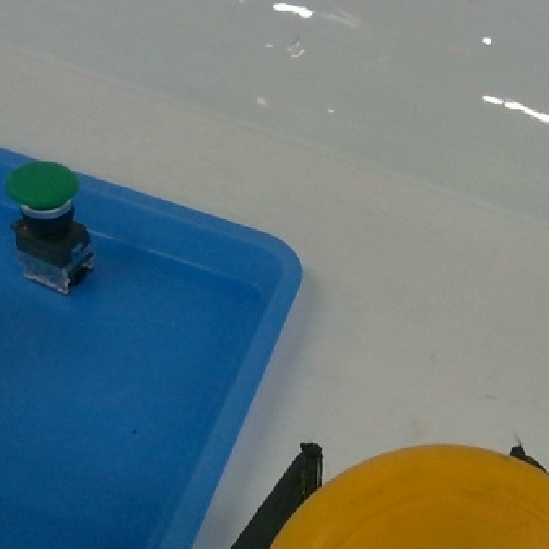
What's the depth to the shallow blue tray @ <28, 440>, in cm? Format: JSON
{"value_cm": 34.0}
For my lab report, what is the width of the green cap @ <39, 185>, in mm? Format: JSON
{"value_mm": 37}
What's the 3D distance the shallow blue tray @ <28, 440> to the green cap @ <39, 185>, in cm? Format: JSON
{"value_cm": 13.8}
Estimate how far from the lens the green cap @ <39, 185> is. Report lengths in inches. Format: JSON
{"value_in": 14.0}
